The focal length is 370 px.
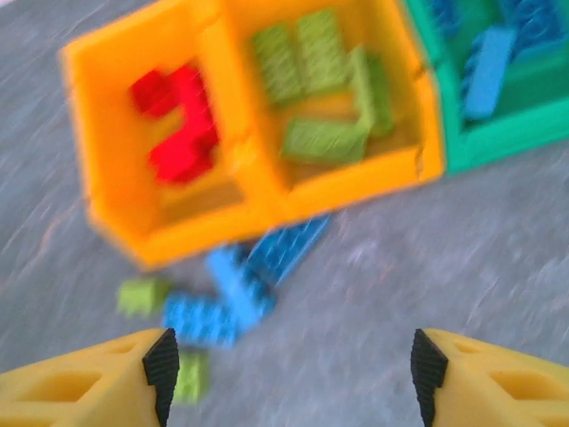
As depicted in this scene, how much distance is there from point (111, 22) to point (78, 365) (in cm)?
40.1

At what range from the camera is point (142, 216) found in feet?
1.005

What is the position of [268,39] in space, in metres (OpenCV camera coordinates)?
(-0.013, -0.141, 0.298)

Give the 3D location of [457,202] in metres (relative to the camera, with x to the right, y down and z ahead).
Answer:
(0.130, -0.008, 0.275)

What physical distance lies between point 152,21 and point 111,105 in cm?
7.9

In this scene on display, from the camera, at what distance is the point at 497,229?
26.7cm

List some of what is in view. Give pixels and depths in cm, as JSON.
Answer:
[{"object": "containers", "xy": [264, 203], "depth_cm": 26.2}, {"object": "green bin", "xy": [518, 137], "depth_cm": 23.3}]

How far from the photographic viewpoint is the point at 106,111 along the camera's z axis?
0.301 metres

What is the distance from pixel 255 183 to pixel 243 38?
4.82 inches

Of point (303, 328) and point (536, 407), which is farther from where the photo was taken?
point (303, 328)

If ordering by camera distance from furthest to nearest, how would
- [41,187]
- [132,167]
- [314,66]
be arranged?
[41,187] → [132,167] → [314,66]

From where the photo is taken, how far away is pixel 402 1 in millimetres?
220

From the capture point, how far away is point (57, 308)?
36.4cm

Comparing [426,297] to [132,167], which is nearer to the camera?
[426,297]

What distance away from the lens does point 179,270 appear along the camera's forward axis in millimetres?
332

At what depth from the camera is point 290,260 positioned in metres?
0.284

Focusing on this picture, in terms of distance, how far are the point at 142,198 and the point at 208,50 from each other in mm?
134

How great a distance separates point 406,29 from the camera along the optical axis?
0.712 feet
